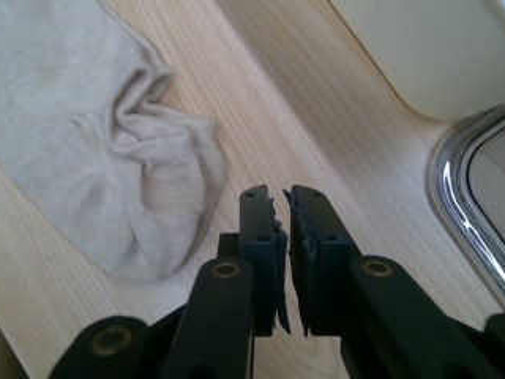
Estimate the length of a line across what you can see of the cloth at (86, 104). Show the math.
True size: about 9.2 cm
Edge pixels: (4, 170), (153, 51)
Size in the image = sqrt((153 - 4)^2 + (170 - 51)^2) = 191 px
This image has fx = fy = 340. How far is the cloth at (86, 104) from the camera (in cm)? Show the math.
Distance from the camera = focal length * true size / size in the image = 340 * 9.2 / 191 = 16.4 cm
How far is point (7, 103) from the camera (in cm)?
16.5
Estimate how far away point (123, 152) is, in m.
0.162
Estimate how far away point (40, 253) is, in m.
0.160
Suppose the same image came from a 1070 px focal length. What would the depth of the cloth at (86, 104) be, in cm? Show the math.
Distance from the camera = focal length * true size / size in the image = 1070 * 9.2 / 191 = 51.5 cm
